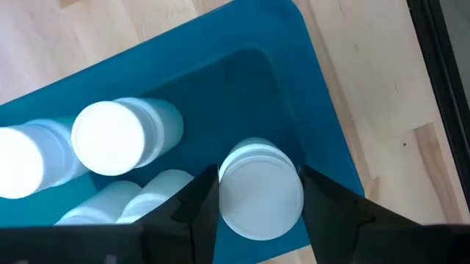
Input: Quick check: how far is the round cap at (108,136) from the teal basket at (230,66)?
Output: Approximately 9.9 cm.
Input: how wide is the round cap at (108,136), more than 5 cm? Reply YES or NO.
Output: NO.
